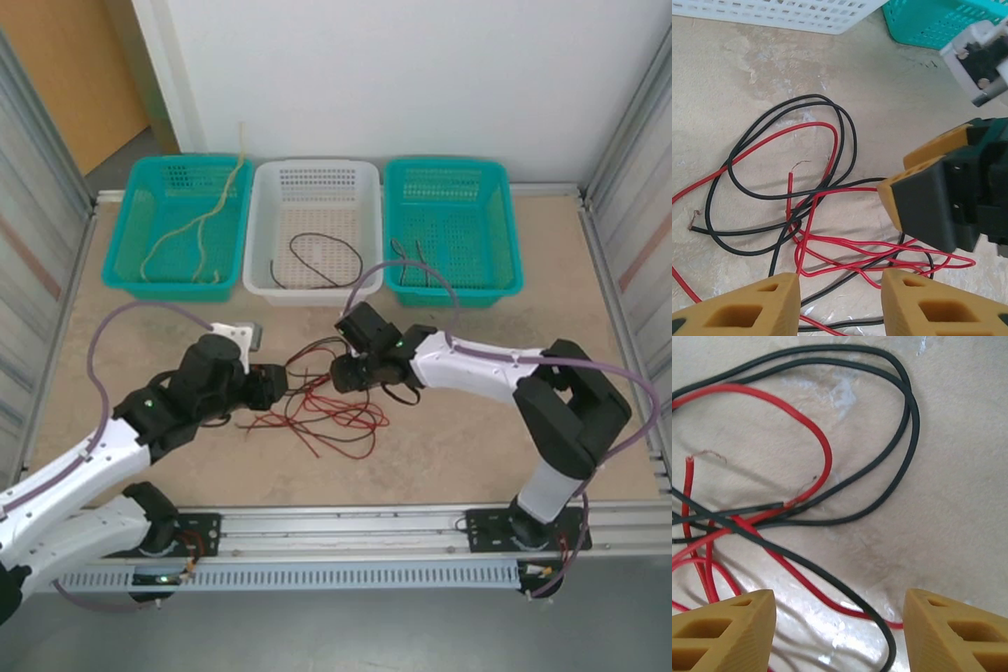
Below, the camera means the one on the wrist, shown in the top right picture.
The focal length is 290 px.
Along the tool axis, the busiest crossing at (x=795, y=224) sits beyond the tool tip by 5 in.
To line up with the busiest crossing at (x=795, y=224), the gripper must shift left.
